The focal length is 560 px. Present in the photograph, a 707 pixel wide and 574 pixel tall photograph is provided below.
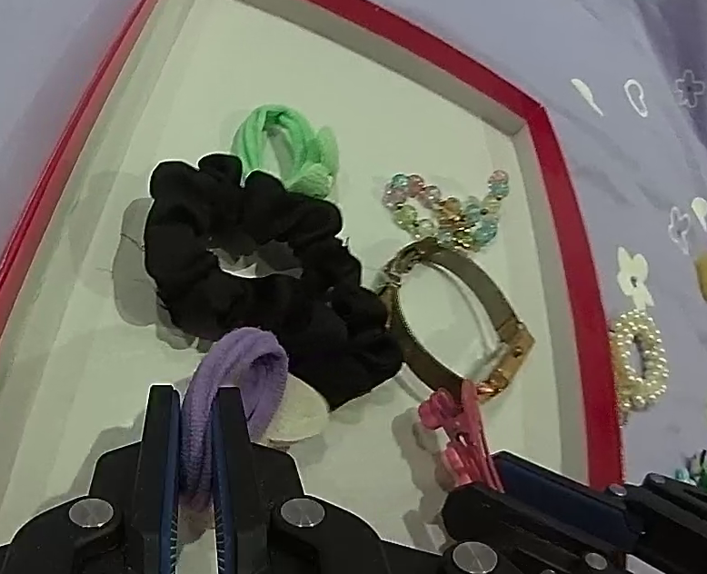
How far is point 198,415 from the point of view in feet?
0.37

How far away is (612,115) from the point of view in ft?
1.36

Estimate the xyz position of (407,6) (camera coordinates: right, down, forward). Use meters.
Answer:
(0.042, -0.167, 0.312)

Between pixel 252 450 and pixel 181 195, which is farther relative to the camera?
pixel 181 195

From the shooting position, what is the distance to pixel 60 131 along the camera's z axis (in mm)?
149

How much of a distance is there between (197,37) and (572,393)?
21.6 centimetres

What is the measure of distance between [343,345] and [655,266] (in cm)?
30.0

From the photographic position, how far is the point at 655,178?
0.43 m

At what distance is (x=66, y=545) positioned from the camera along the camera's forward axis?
6.5 cm

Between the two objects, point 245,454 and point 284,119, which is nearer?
point 245,454

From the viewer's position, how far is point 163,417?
102 mm

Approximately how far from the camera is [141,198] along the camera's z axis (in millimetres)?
162

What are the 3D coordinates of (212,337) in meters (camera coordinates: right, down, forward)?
(-0.038, 0.014, 0.150)

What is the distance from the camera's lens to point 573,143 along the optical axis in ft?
1.15

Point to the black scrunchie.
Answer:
(263,265)

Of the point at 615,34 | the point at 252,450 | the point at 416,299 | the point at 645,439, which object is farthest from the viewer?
the point at 615,34

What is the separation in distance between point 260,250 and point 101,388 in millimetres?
63

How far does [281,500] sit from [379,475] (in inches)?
3.30
